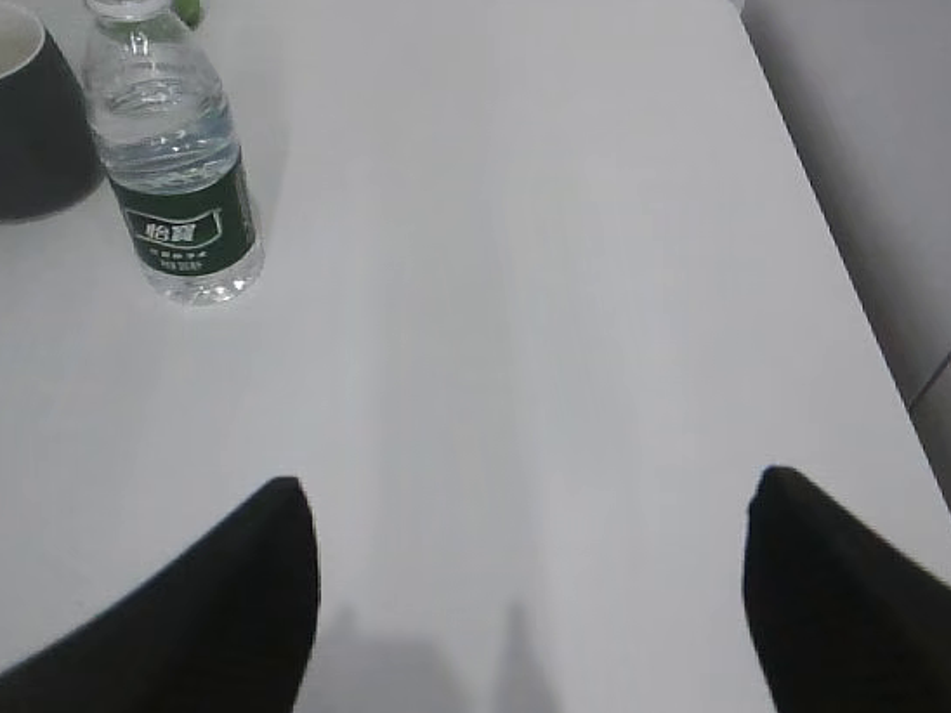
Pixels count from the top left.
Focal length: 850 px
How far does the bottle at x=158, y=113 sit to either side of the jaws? left 14 centimetres
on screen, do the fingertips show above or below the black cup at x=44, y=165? below
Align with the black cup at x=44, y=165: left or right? left
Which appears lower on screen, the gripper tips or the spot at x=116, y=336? the gripper tips
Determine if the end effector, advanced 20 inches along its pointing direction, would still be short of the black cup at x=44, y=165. no
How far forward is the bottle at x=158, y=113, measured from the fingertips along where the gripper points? 25 centimetres
